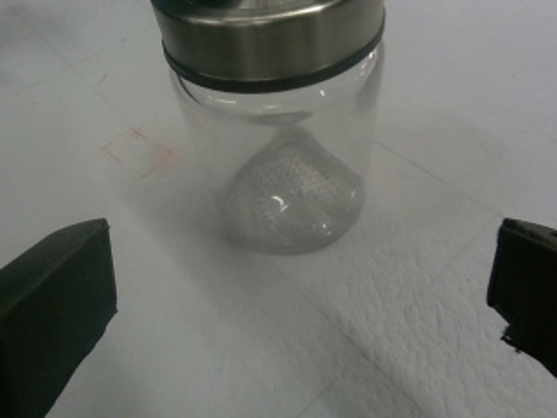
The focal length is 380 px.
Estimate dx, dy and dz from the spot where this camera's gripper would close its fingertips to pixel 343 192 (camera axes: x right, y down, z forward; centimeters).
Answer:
(2.5, -1.4, 6.1)

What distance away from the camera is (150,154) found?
0.228m

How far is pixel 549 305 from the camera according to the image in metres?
0.076

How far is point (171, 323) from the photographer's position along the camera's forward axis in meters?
0.163

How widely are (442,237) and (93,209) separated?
0.180 m

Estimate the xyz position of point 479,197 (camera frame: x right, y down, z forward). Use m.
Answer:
(0.096, -0.005, 0.184)

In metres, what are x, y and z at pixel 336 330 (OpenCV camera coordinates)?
(0.023, 0.049, 0.154)

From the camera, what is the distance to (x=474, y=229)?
0.572ft

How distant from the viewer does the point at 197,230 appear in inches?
7.50

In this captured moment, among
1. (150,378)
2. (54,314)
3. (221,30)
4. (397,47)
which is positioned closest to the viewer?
(54,314)

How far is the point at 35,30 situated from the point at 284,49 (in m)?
0.362

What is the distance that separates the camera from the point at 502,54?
0.248 meters

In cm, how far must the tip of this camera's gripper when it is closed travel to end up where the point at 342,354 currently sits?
6.4

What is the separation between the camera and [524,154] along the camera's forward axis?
19.7 cm

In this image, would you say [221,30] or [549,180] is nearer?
[221,30]

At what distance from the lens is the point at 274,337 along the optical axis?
0.506 ft

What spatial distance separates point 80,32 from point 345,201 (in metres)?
0.305

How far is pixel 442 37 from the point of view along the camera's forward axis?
269 millimetres

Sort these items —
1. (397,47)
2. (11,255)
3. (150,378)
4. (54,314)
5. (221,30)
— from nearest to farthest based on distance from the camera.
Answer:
(54,314), (221,30), (150,378), (11,255), (397,47)

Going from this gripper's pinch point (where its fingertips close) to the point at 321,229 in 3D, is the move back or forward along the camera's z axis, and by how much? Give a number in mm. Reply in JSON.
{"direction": "forward", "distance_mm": 66}

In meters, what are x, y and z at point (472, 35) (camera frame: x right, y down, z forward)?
(0.135, -0.120, 0.265)

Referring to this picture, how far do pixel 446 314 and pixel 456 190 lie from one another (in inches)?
2.57

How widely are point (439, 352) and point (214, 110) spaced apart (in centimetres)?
12.0

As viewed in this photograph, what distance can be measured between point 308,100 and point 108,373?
133mm

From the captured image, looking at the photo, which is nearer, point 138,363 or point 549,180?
point 138,363

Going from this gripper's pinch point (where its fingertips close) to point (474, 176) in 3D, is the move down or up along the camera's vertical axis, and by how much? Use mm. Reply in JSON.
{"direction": "up", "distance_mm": 23}

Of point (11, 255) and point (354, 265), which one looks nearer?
point (354, 265)
